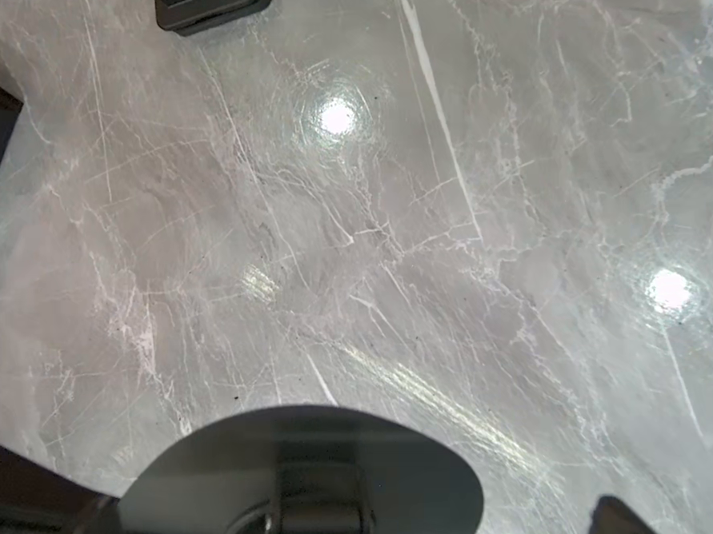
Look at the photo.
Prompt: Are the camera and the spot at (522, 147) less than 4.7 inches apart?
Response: No

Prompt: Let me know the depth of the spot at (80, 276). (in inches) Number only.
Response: 14.4

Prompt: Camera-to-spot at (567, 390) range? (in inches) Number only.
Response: 10.5

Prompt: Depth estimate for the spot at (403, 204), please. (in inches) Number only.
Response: 11.4

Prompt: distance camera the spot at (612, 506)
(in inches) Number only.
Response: 3.7

